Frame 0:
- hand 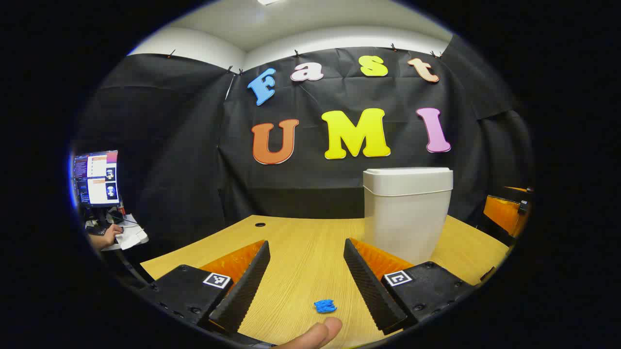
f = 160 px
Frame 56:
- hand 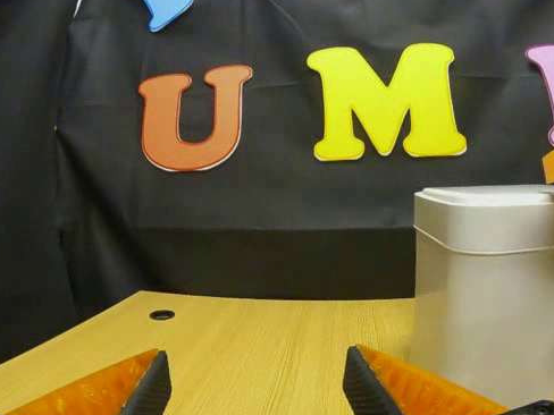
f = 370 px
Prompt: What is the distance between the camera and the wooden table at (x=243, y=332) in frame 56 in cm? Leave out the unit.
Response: 58.4

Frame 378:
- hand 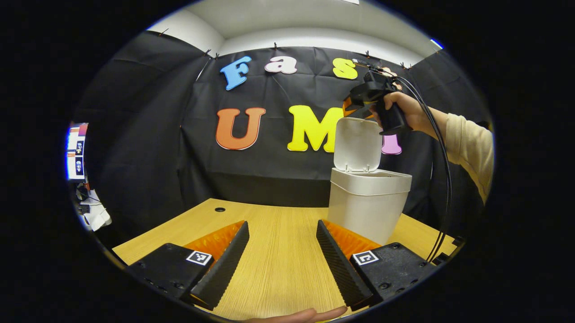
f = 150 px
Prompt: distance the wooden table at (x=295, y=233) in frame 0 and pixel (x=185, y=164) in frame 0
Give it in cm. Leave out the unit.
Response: 69.9

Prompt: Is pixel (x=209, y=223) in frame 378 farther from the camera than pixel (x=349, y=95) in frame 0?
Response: no

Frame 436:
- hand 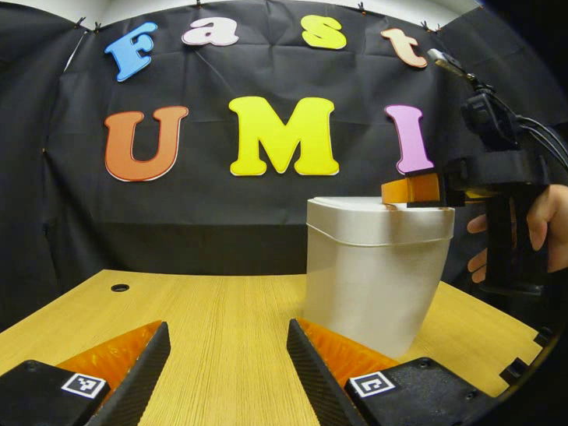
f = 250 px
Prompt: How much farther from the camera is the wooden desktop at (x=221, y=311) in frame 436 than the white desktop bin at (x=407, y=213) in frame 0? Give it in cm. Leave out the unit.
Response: 23.5

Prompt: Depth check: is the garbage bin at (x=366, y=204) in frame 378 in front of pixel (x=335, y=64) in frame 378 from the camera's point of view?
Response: yes

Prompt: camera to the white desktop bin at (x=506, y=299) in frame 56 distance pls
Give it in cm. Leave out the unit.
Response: 25.3

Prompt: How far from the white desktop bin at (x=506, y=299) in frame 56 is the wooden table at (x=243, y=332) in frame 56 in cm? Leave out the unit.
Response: 44.2

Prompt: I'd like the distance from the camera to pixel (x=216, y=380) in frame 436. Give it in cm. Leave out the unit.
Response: 25.6

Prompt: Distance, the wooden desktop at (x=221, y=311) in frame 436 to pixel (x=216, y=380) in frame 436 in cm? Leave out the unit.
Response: 22.8

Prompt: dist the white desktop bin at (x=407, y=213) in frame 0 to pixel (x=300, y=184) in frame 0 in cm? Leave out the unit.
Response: 58.6

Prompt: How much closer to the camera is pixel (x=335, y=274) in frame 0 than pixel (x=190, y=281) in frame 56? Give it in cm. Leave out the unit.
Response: 51.1

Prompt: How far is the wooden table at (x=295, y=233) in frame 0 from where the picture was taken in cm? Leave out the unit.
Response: 58.1

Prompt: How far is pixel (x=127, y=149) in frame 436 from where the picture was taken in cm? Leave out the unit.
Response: 63.9

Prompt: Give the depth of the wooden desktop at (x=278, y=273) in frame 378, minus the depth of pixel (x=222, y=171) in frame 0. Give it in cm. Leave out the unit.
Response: -59.6

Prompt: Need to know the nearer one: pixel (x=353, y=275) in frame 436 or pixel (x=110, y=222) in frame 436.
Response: pixel (x=353, y=275) in frame 436

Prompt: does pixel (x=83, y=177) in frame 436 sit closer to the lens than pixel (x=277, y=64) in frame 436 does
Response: yes

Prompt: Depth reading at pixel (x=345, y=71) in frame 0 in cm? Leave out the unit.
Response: 71.8

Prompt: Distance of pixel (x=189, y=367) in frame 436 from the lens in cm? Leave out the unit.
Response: 27.4

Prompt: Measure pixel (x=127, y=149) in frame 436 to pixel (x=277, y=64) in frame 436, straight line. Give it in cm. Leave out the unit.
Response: 60.0

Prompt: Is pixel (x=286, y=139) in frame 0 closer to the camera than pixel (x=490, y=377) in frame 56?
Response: no

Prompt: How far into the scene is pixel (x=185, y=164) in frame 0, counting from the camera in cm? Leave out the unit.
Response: 63.8

